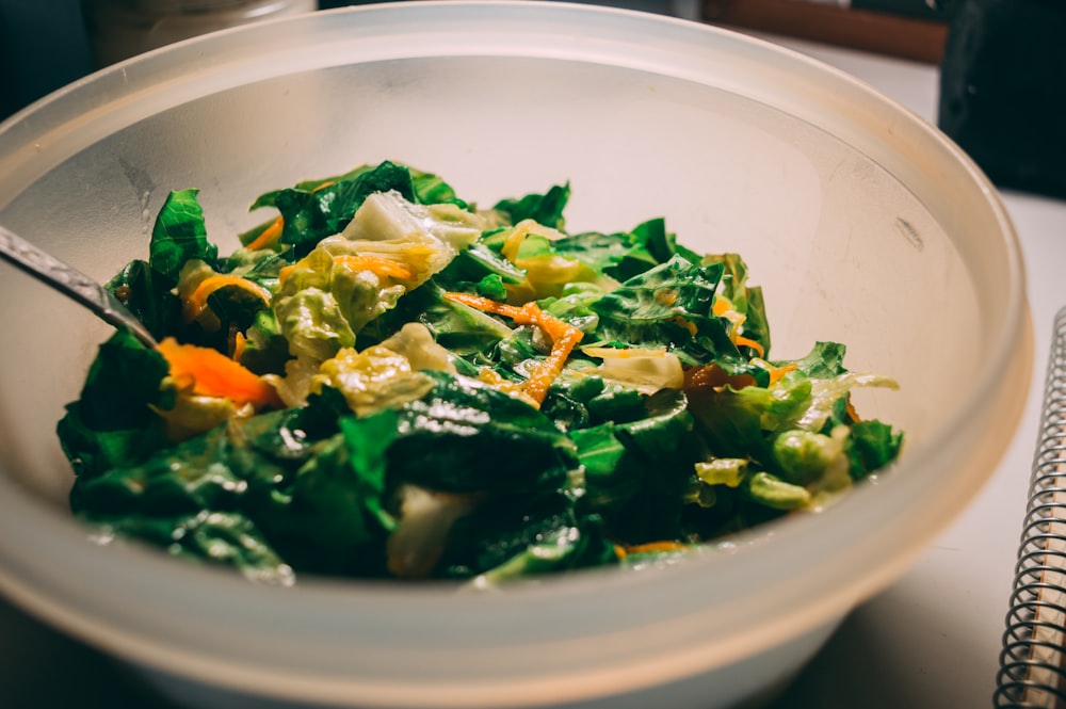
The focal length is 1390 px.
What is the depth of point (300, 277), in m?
0.303
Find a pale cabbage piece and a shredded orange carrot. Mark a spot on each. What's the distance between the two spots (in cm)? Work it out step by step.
Pale cabbage piece: pixel (406, 234), depth ≈ 31.6 cm
Shredded orange carrot: pixel (544, 323), depth ≈ 31.0 cm
Offset in the image plane ≈ 3.7 cm
Depth offset = 31.6 - 31.0 = 0.6 cm
Straight-line distance = sqrt(offset in the image plane^2 + depth offset^2) = sqrt(3.7^2 + 0.6^2) = 3.7 cm
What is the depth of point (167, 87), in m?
0.326
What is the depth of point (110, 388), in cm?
27.7
